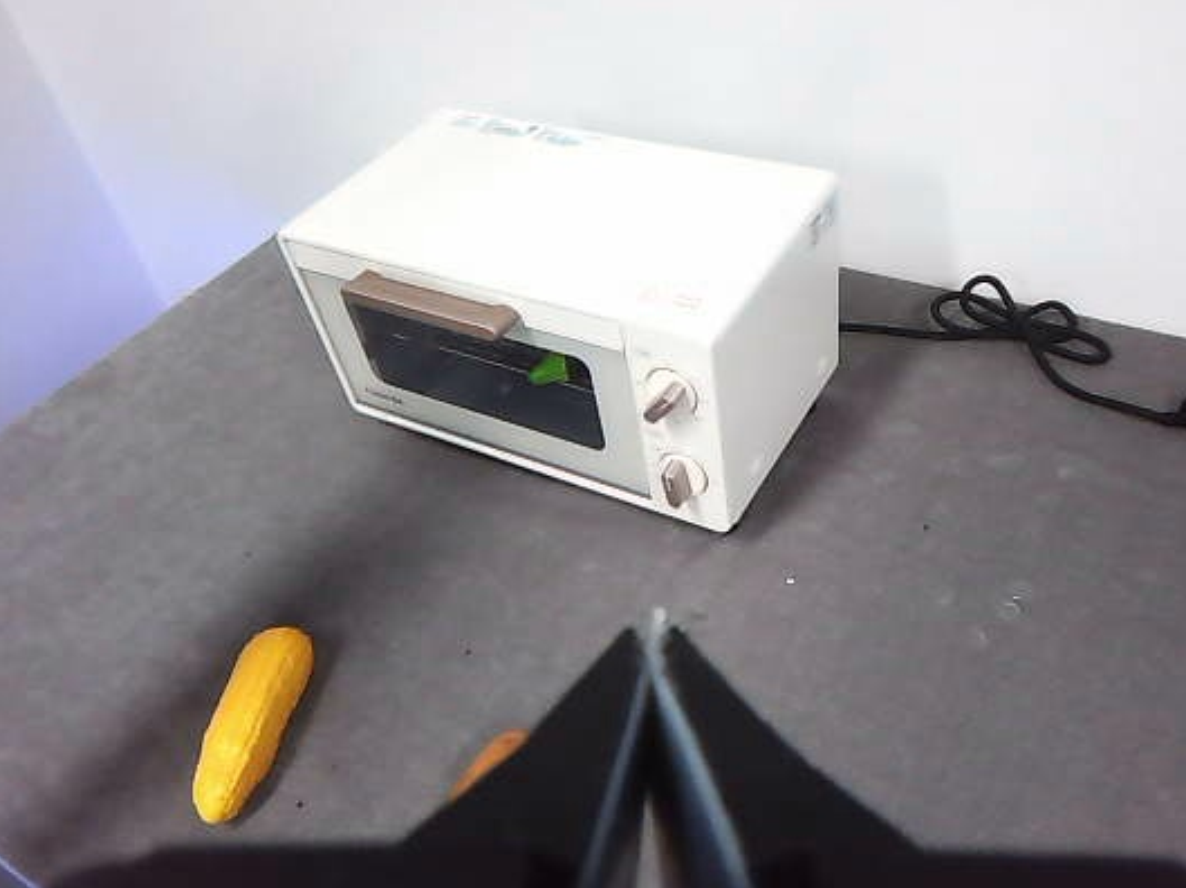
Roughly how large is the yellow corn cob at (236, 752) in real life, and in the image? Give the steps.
Real size ≈ 12.9 cm
Edges: (207, 821), (290, 628)
Size in the image = sqrt((290 - 207)^2 + (821 - 628)^2) = 210 px
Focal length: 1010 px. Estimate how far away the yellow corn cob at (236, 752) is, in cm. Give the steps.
Depth = focal length * real size / size in the image = 1010 * 12.9 / 210 = 62.0 cm
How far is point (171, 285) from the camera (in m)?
1.632
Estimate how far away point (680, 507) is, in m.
0.717
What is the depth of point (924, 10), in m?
0.762
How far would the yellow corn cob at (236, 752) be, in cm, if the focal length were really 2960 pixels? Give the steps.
Depth = focal length * real size / size in the image = 2960 * 12.9 / 210 = 181.8 cm
